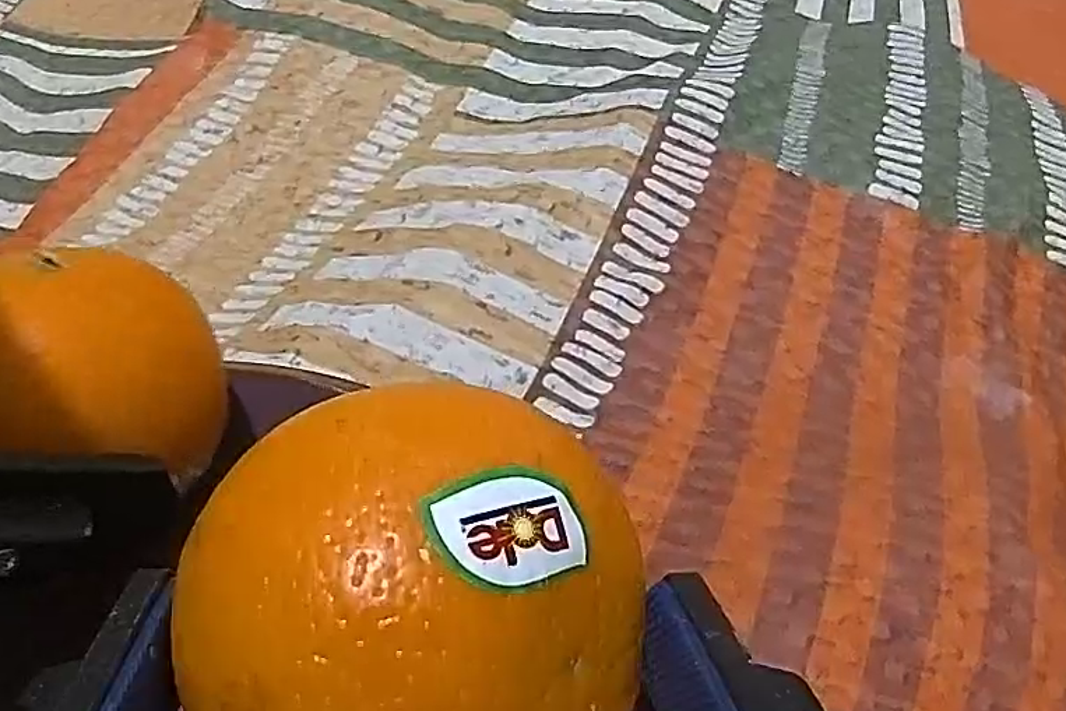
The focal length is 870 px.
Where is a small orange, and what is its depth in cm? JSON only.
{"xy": [408, 604], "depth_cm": 9.1}
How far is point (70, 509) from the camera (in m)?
0.115
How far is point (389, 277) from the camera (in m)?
0.230
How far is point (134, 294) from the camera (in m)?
0.146
